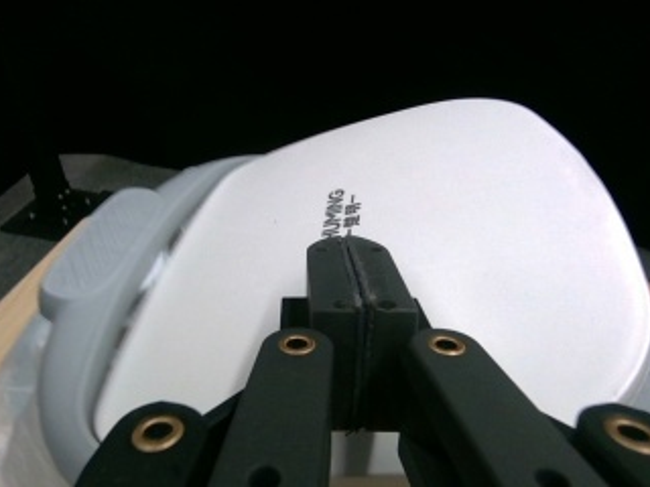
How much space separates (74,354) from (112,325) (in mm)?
14

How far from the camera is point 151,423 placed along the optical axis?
56 millimetres

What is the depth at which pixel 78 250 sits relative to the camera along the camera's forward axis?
15.9 cm

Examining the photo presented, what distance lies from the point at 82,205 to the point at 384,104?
3.759ft

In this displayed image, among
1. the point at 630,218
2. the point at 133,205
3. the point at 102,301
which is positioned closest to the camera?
the point at 102,301

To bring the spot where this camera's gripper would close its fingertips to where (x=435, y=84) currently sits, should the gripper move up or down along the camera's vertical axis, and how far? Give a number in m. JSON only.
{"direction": "up", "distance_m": 0.435}

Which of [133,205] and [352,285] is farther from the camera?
[133,205]

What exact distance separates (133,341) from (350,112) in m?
1.243

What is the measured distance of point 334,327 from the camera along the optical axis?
0.081m

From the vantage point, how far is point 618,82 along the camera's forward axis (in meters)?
1.097

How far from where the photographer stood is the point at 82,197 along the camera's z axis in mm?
1626

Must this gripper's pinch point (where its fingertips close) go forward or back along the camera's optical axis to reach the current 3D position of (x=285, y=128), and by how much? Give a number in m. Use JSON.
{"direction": "forward", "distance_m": 1.275}

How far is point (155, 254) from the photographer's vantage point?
6.51 inches

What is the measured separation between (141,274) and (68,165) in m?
1.979

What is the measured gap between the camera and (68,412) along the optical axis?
0.379ft

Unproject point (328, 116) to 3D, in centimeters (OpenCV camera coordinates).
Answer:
(0.8, -38.1, 132.6)

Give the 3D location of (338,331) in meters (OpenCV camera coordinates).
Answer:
(0.002, 0.016, 0.081)

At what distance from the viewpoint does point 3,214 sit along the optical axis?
156.3 centimetres

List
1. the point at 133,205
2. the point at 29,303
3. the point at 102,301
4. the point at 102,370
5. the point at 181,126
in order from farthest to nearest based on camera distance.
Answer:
the point at 181,126 > the point at 29,303 > the point at 133,205 > the point at 102,301 > the point at 102,370

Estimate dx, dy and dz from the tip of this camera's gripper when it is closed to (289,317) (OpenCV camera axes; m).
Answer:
(-0.012, 0.008, -0.023)

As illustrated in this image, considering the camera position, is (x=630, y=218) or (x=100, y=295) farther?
(x=630, y=218)

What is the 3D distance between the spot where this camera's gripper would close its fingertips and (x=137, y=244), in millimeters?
90

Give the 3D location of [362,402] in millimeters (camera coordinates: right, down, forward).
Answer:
(7, 30, 84)

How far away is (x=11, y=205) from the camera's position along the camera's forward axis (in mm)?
1601

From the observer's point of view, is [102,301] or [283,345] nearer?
[283,345]

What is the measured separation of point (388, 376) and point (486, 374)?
0.069 feet

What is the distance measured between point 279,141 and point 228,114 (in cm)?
18.5
